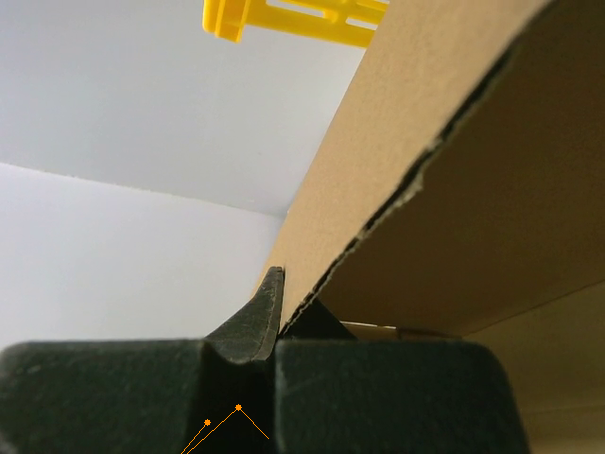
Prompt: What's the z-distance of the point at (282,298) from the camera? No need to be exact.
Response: 112 mm

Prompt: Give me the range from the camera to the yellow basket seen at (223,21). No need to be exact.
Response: 215 mm

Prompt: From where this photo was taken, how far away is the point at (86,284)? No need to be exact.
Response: 751 mm

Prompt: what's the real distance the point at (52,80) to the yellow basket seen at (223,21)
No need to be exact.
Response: 569 mm

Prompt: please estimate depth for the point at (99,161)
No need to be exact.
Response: 804 mm

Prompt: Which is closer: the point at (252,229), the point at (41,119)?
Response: the point at (41,119)

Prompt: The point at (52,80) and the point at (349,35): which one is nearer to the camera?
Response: the point at (349,35)

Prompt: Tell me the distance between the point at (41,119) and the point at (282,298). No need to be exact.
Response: 797 mm

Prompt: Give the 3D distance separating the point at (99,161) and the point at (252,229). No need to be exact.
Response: 375 mm

